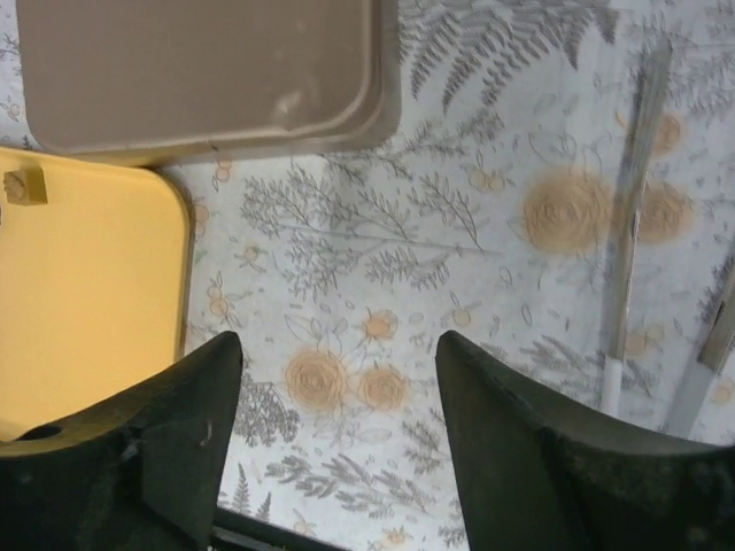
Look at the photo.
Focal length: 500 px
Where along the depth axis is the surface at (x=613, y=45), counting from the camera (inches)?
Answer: Looking through the camera, the surface at (x=613, y=45) is about 9.9in away.
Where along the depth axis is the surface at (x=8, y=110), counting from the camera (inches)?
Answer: Looking through the camera, the surface at (x=8, y=110) is about 12.9in away.
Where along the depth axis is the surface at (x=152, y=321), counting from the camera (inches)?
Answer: Looking through the camera, the surface at (x=152, y=321) is about 12.7in away.
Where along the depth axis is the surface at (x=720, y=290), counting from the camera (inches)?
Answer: Looking through the camera, the surface at (x=720, y=290) is about 10.1in away.
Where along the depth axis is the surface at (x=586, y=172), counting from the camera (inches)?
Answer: Looking through the camera, the surface at (x=586, y=172) is about 10.3in away.
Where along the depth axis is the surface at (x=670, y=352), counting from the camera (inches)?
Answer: Looking through the camera, the surface at (x=670, y=352) is about 10.4in away.
